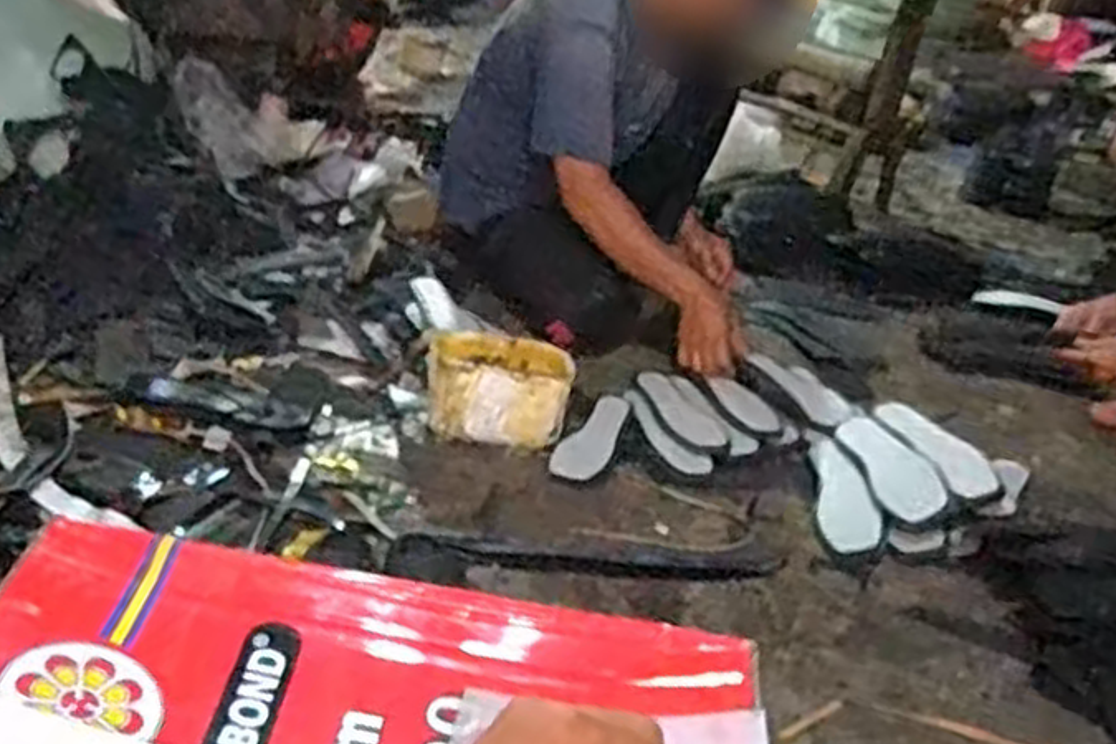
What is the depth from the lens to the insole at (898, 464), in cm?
159.0
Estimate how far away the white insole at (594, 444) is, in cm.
163.8
